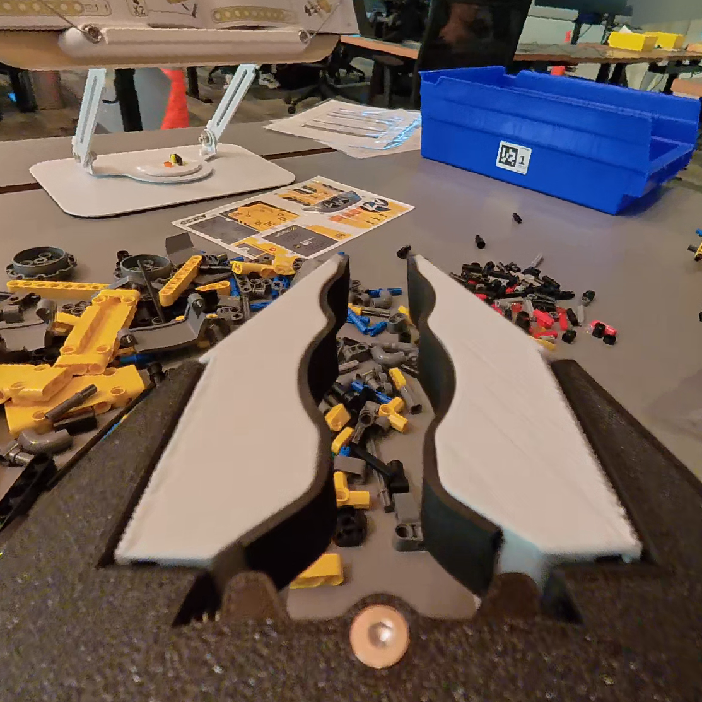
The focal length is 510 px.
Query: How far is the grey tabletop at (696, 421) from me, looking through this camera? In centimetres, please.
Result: 26.9 centimetres
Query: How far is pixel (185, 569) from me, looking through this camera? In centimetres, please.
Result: 6.6 centimetres
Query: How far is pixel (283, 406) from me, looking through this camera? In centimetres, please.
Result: 8.7 centimetres
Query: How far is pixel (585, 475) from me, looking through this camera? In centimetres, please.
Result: 7.3 centimetres
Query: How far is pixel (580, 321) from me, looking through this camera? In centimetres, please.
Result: 33.9 centimetres
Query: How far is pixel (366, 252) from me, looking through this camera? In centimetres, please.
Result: 41.4 centimetres
